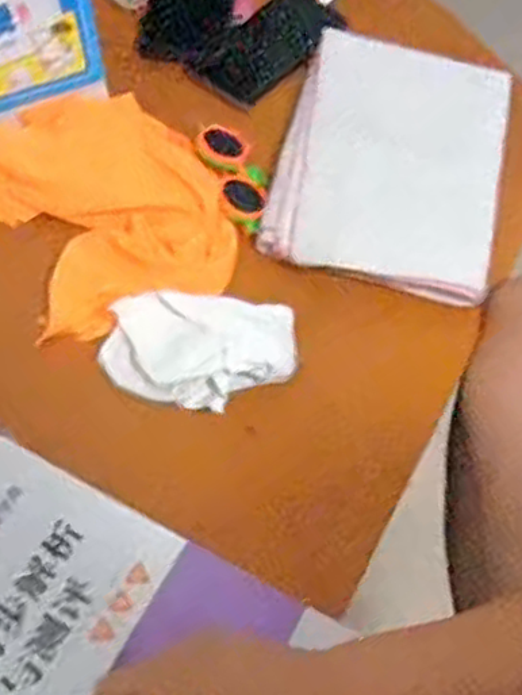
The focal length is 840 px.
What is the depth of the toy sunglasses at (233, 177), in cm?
69.2
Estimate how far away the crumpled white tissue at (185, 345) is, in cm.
60.5
